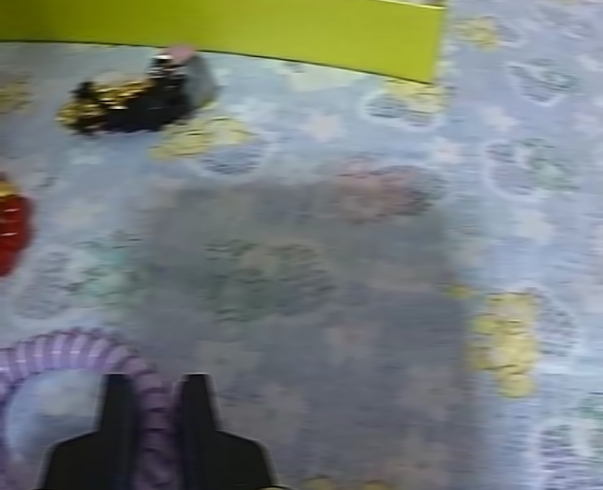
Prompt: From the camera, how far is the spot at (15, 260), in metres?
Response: ~0.147 m

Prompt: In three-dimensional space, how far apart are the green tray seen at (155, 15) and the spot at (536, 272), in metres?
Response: ~0.164 m

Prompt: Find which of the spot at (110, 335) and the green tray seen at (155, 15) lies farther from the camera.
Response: The green tray seen at (155, 15)

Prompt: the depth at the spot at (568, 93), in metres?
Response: ~0.217 m

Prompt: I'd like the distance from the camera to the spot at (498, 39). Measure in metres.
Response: ~0.237 m

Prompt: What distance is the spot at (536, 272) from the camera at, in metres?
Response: ~0.158 m

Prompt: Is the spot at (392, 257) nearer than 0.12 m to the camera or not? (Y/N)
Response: N

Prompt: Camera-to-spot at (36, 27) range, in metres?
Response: ~0.214 m

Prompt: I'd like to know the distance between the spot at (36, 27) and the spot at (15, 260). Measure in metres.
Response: ~0.125 m

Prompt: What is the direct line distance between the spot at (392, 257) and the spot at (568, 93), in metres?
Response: ~0.127 m

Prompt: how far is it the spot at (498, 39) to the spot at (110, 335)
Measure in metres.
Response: ~0.208 m

